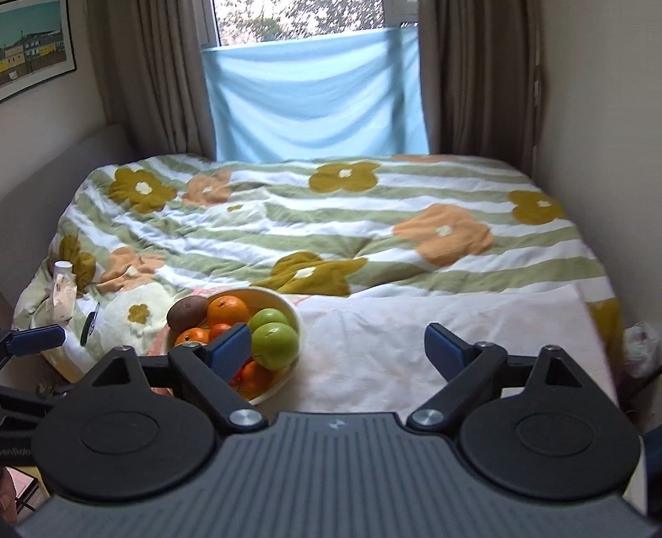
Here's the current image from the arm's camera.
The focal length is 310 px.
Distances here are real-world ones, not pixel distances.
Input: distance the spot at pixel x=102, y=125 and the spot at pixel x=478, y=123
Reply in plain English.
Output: The spot at pixel x=478, y=123 lies at a distance from the spot at pixel x=102, y=125 of about 1997 millimetres.
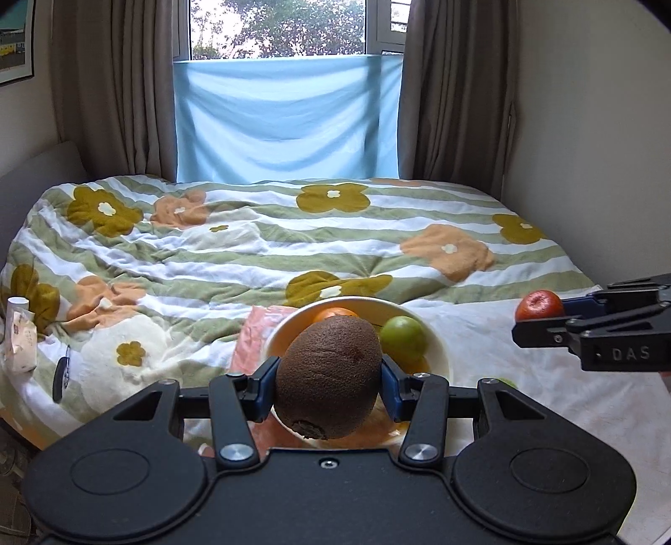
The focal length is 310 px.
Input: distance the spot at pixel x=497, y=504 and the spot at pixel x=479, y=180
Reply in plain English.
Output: The spot at pixel x=479, y=180 lies at a distance from the spot at pixel x=497, y=504 of about 1693 millimetres.
